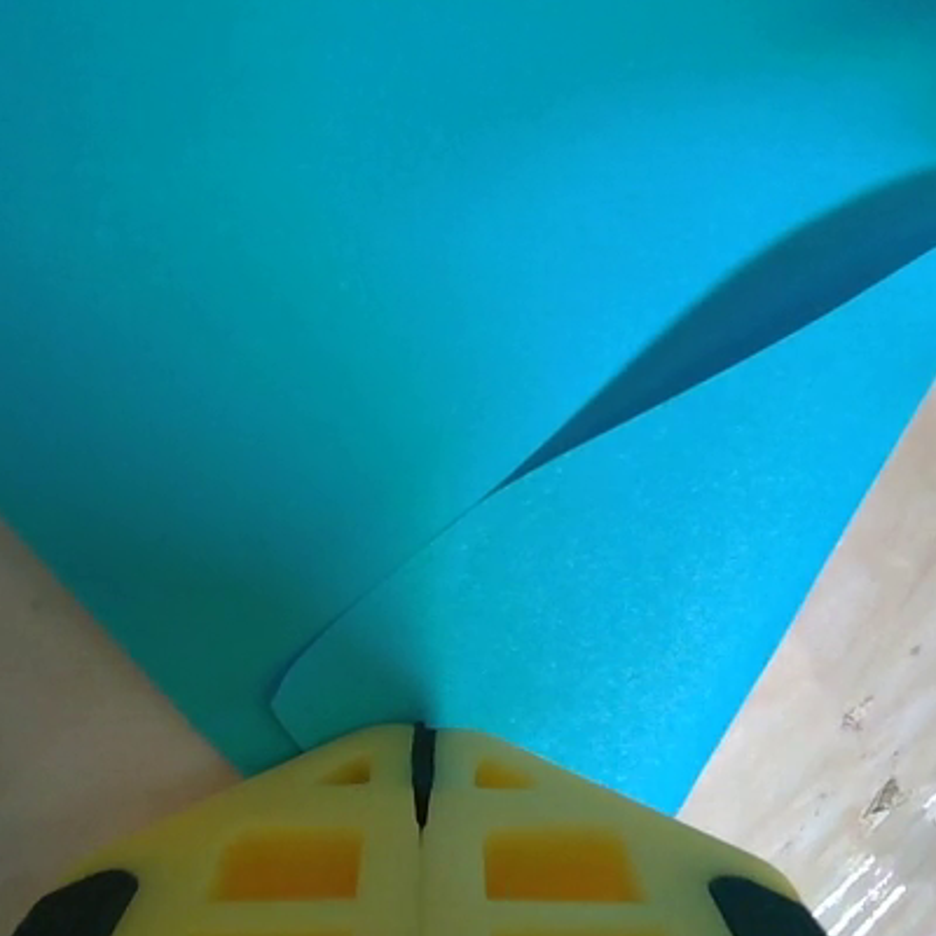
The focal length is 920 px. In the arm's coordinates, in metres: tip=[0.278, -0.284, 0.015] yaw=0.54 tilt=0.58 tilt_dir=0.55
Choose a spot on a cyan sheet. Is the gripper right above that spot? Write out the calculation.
Cyan sheet: pixel (256, 211)
Going straight down, the gripper lands at: (413, 765)
Gap right in the image ≈ -0.014 m
Gap up in the image ≈ 0.058 m
Image right, in the arm's axes = (cos(yaw), sin(yaw)) = (cos(0.54), sin(0.54)) = (0.858, 0.514)
Image up, in the arm's axes = (-sin(yaw), cos(yaw)) = (-0.514, 0.858)
Move = gap right × image right + gap up × image up = -0.014 × (0.858, 0.514) + 0.058 × (-0.514, 0.858) = (-0.042, 0.043) m
Goal = tip + move = (0.278, -0.284) + (-0.042, 0.043) = (0.236, -0.241) m
Length of the move = √((-0.042)² + 0.043²) = 0.060 m
Lined up (within 0.02 m)? 0.060 ≥ 0.02, so no
